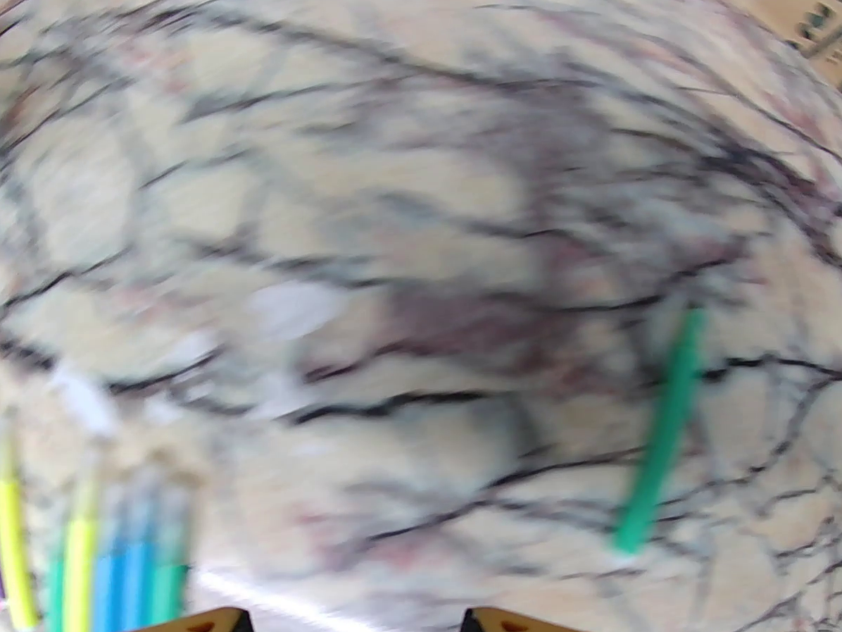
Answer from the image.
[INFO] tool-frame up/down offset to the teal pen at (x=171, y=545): Down by 74 mm
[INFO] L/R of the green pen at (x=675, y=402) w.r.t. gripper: Right
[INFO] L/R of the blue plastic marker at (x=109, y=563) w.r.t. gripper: Left
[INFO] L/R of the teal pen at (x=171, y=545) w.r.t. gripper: Left
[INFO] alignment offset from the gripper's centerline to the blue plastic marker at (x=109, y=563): Left by 119 mm / down by 82 mm
